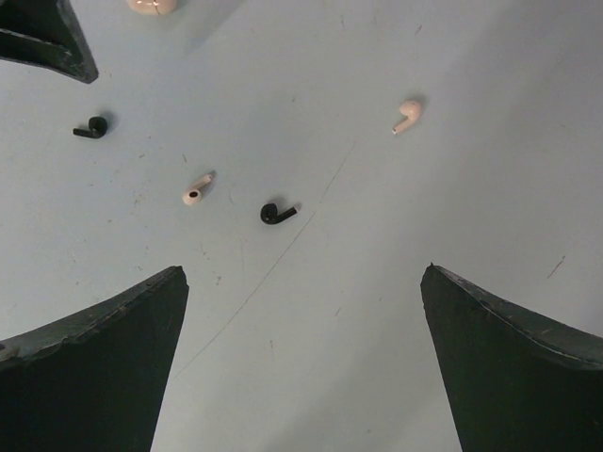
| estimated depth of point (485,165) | 13.8 in |
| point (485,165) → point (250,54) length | 9.0 in |
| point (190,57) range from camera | 14.0 in |
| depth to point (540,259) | 13.7 in |
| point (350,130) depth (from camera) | 13.9 in |
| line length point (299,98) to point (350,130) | 2.1 in |
